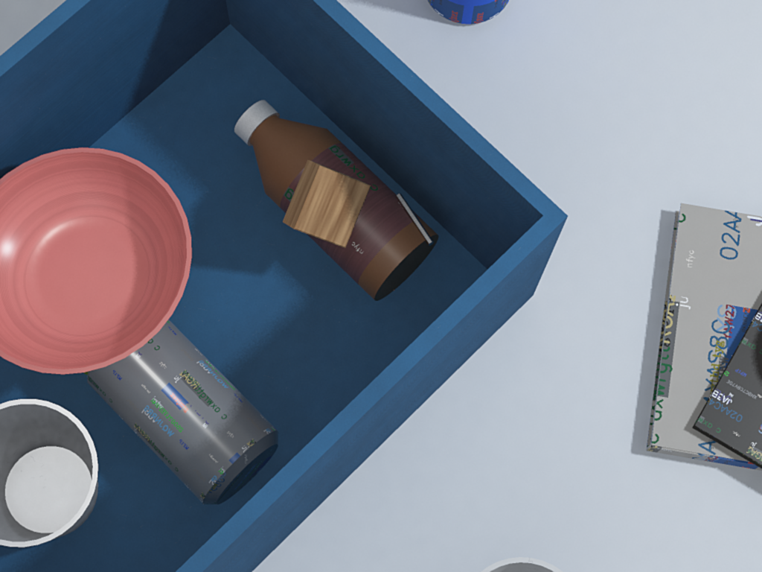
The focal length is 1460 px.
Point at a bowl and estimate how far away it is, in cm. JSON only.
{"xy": [87, 259], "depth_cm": 92.9}
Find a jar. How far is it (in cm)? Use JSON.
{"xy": [188, 415], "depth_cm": 90.1}
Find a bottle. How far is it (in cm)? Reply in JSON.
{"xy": [381, 217], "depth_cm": 94.4}
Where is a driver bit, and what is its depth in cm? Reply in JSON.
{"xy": [414, 219], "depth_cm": 94.9}
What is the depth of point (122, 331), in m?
0.907
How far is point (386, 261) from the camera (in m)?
0.938
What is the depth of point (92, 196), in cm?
93.5
